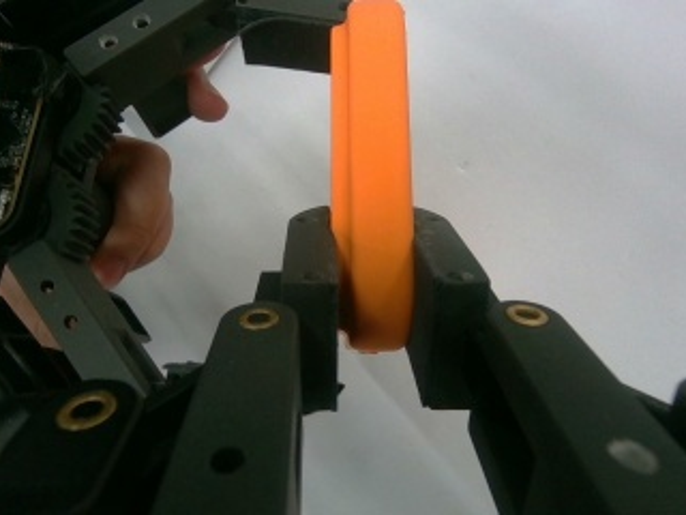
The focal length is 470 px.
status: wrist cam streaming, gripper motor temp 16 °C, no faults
closer one? the spot at pixel (x=389, y=194) / the spot at pixel (x=442, y=80)
The spot at pixel (x=389, y=194)

The spot at (x=369, y=162) closer than 100 millimetres to the lens? Answer yes or no.
Yes

What's the camera's distance to the spot at pixel (x=121, y=232), in millimetres?
166 millimetres

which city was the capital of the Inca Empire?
Cusco

Camera-to-spot at pixel (x=423, y=451) range, in millimetres?
229 millimetres

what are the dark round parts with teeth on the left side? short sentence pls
They're gears that mesh with each other.

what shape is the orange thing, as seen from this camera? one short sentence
It's a long, narrow upright bar with rounded corners.

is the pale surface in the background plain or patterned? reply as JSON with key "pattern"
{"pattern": "plain"}

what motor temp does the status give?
16 °C

